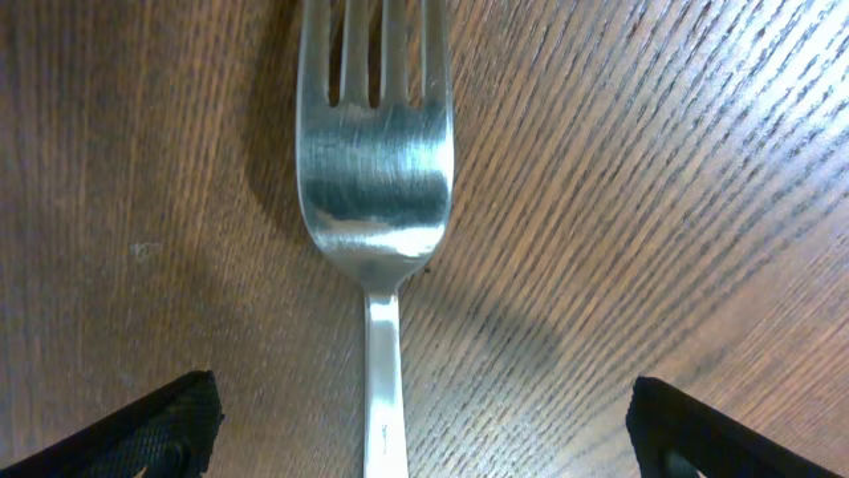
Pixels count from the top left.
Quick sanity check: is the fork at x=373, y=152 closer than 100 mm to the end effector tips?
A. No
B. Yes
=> B
